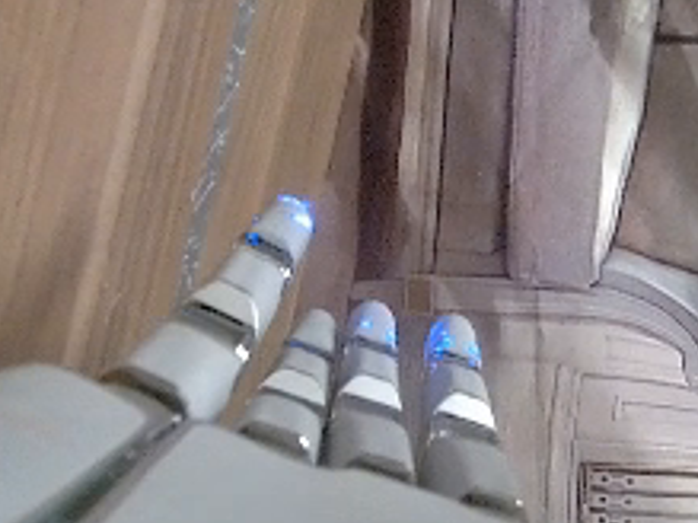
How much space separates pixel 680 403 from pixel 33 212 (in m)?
0.457

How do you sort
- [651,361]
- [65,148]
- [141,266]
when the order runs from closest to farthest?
[65,148] < [141,266] < [651,361]

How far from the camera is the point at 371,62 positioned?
55.6 cm

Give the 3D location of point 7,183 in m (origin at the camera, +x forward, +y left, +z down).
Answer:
(0.175, 0.075, -0.016)

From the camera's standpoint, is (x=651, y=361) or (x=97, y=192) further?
(x=651, y=361)

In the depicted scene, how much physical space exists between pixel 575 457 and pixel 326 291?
0.214m

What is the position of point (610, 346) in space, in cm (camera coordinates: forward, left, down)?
(48.4, -18.8, 5.6)

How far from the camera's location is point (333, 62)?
1.595 feet

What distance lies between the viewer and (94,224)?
0.218 meters

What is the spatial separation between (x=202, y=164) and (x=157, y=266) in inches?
1.78

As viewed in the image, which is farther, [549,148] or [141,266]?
[549,148]

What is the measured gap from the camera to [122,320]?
0.252 m

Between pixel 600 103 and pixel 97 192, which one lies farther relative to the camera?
pixel 600 103

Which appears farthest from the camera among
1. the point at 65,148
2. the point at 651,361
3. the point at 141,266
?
the point at 651,361

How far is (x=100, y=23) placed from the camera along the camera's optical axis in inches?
7.81

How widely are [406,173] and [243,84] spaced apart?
0.224 metres

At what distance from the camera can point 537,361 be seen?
1.578 ft

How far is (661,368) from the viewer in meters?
0.495

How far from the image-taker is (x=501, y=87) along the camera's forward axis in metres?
0.512

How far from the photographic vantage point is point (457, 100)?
1.705 ft

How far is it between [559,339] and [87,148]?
0.359m

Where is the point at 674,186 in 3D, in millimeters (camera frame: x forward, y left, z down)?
(528, -255, -54)

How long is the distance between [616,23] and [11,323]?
0.488 m
